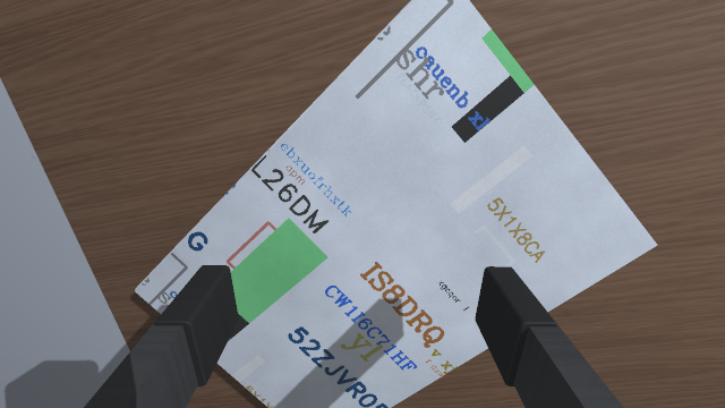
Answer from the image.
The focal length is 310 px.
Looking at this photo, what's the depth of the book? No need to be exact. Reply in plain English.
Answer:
6 inches from the camera.
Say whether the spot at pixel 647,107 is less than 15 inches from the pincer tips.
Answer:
Yes
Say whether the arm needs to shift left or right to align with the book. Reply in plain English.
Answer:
It's right for the book.
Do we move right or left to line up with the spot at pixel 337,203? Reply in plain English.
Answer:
The spot at pixel 337,203? left.
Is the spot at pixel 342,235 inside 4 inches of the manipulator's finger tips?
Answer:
Yes
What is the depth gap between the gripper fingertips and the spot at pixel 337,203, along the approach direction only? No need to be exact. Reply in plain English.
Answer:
2 inches along the approach axis.
